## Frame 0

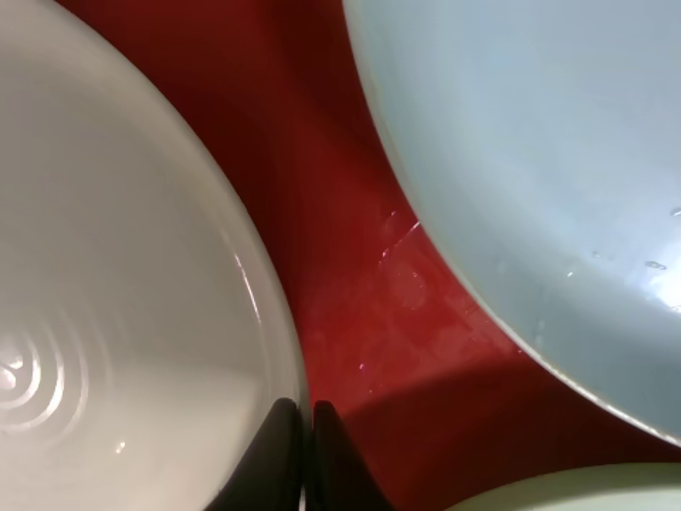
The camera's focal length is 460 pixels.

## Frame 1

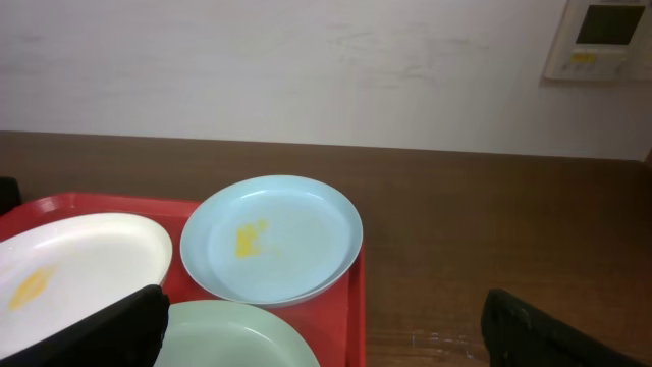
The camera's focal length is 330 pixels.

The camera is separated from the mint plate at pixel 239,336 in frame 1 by 25.9 centimeters.
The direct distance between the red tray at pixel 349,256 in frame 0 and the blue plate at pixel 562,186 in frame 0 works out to 4.3 centimeters.
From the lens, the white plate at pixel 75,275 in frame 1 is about 31.5 centimeters away.
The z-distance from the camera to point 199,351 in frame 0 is 10.4 centimeters.
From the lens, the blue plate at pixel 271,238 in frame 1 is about 36.1 centimeters away.
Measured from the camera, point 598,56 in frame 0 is 7.8 centimeters away.
